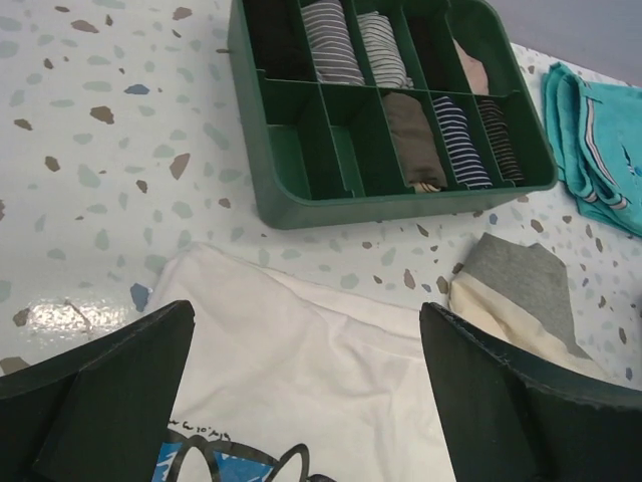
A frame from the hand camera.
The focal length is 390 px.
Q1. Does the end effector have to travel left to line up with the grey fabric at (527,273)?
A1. No

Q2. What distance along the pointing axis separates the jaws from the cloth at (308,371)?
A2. 2 inches

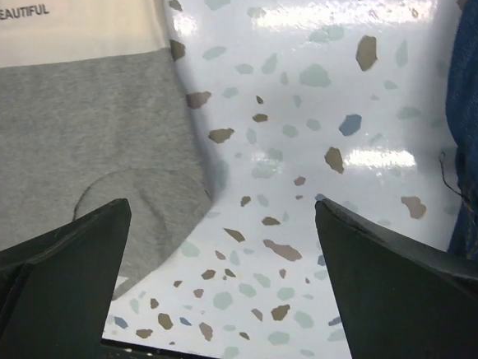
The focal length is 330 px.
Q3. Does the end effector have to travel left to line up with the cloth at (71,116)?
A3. Yes

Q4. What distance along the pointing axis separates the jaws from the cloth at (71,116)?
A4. 5 inches

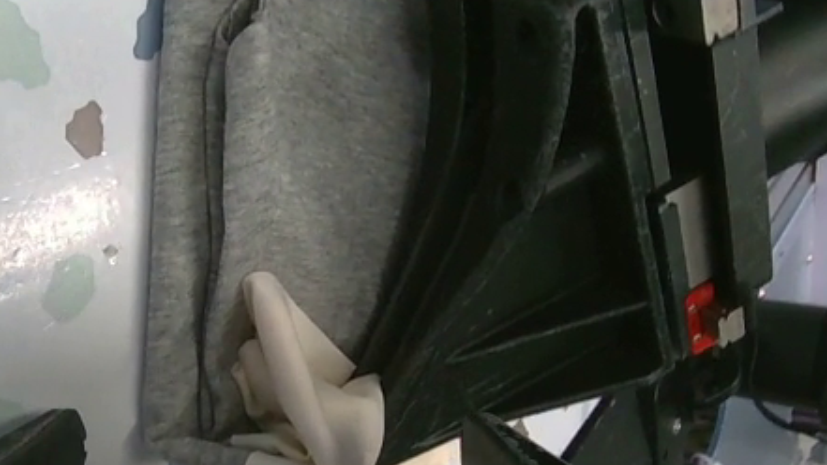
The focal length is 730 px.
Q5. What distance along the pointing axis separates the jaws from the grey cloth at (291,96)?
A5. 3 inches

